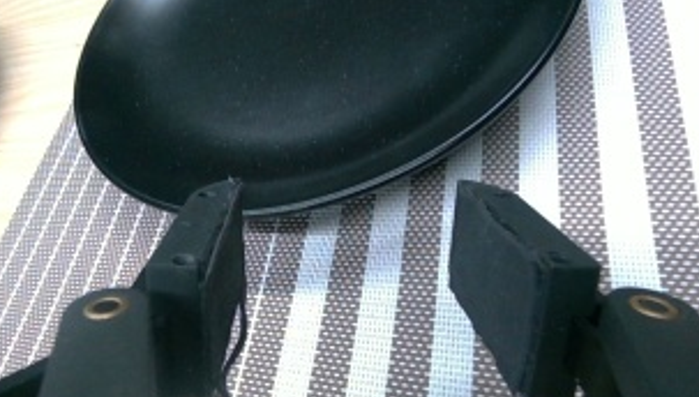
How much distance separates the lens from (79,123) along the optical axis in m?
0.194

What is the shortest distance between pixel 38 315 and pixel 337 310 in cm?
12.4

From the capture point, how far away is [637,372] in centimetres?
6.1

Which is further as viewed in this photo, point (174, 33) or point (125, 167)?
point (174, 33)

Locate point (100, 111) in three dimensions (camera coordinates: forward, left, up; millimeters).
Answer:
(203, 106, 37)

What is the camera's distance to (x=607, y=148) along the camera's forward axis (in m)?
0.160

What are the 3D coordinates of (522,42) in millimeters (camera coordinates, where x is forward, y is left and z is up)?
(166, -56, 51)

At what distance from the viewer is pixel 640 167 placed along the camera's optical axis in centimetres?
15.4

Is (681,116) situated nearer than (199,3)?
Yes

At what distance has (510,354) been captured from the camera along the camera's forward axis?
8.2 centimetres

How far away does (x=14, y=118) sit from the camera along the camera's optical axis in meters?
0.262

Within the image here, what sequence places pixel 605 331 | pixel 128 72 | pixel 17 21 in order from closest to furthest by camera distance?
pixel 605 331 < pixel 128 72 < pixel 17 21

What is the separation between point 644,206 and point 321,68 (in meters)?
0.125

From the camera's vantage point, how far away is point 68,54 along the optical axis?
279 mm

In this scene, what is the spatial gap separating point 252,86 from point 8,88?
17.6 centimetres

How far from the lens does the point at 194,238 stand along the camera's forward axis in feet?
0.254

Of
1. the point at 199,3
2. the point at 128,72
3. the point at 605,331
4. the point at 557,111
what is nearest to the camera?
the point at 605,331

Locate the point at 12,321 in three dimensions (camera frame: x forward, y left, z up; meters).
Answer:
(0.192, 0.136, -0.050)

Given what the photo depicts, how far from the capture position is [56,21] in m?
0.301

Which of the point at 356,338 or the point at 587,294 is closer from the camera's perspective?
the point at 587,294

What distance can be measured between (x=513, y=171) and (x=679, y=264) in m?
0.050

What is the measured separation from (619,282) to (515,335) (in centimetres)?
7.6

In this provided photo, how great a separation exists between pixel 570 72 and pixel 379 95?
0.216 feet
